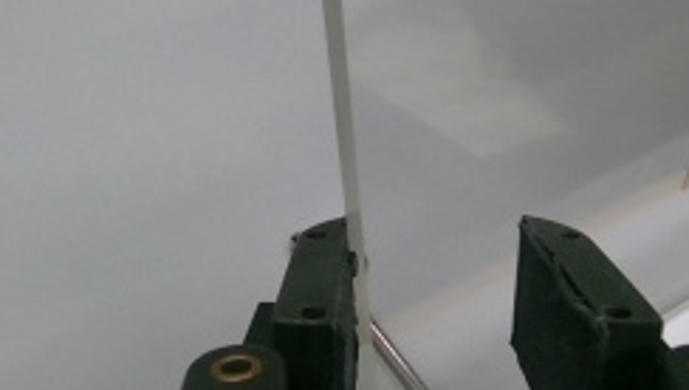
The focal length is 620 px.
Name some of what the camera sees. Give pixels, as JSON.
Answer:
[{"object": "metal pin", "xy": [405, 377]}]

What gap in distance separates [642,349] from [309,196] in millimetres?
122

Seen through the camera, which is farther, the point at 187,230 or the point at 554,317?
the point at 187,230

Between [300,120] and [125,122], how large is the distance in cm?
5.5

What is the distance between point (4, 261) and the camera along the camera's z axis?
0.166 m

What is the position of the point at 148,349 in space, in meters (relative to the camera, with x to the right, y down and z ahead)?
(-0.049, 0.038, 0.152)

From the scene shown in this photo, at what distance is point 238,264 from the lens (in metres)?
0.169

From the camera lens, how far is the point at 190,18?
23.4cm

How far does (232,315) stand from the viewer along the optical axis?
0.159 meters

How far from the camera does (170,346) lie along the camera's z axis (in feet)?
0.503

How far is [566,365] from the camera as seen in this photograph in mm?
84

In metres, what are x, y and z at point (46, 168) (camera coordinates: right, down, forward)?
(-0.088, -0.008, 0.186)

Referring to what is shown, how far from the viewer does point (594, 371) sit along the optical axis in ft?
0.249

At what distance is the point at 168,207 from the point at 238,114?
0.139ft

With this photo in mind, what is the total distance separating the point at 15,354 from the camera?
0.492 feet

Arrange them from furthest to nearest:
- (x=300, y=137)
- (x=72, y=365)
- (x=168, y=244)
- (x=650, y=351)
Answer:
(x=300, y=137) → (x=168, y=244) → (x=72, y=365) → (x=650, y=351)

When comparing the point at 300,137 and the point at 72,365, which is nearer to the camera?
the point at 72,365

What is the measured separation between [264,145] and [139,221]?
4.5cm
